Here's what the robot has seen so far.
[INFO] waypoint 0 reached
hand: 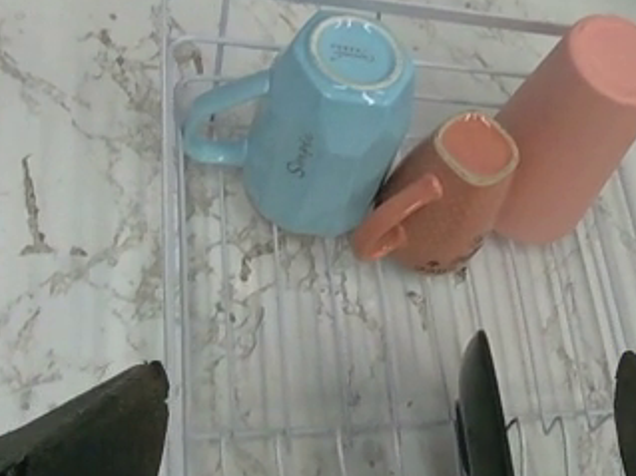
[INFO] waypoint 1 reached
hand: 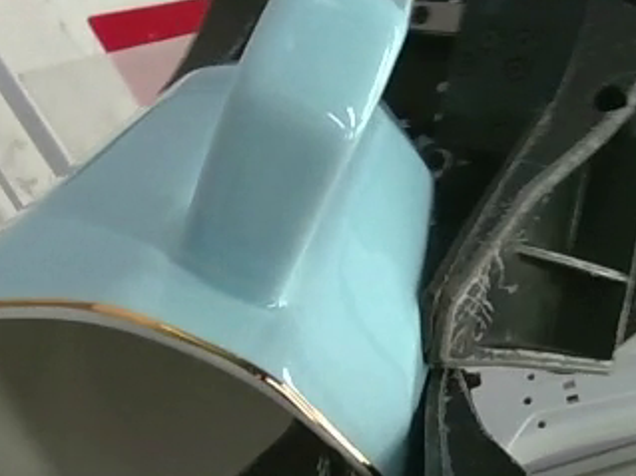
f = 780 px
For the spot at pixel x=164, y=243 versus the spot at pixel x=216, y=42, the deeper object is the spot at pixel x=216, y=42.
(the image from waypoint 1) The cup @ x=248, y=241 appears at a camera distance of 11 centimetres.
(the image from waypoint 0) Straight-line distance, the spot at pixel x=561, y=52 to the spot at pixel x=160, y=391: 32 centimetres.
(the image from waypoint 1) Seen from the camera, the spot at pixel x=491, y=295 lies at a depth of 16 centimetres.
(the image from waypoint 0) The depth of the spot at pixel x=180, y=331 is 43 centimetres.
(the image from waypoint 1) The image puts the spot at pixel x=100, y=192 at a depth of 13 centimetres.
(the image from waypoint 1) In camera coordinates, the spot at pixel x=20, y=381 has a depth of 14 centimetres.
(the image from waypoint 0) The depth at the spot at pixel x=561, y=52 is 40 centimetres.
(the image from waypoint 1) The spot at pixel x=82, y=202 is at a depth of 12 centimetres.
